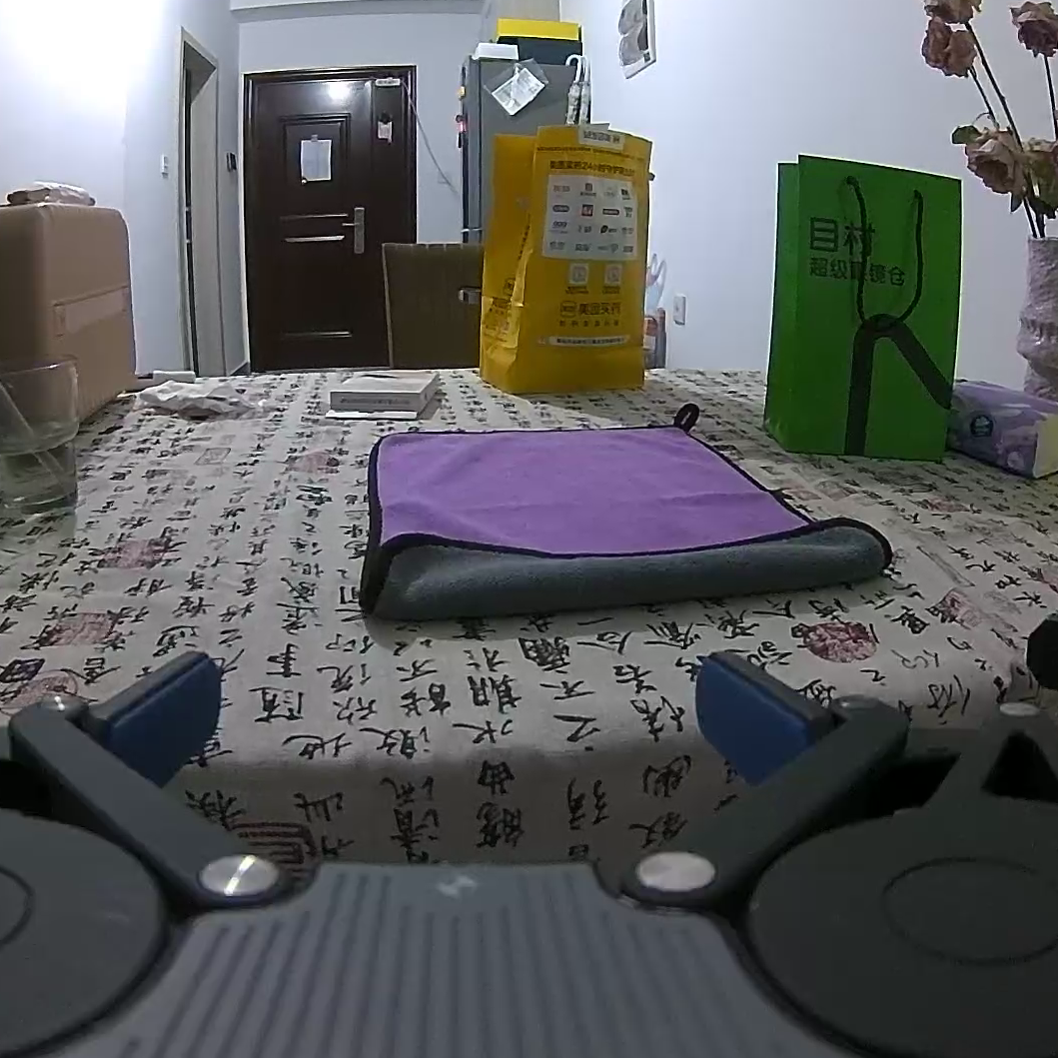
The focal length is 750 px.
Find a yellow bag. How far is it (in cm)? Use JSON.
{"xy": [566, 231], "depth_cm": 77.8}
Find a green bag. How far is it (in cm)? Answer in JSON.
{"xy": [866, 240], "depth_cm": 56.4}
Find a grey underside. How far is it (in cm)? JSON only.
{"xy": [434, 582], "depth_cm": 35.4}
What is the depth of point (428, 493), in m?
0.514
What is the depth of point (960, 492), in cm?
52.1
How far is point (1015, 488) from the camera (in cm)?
52.5
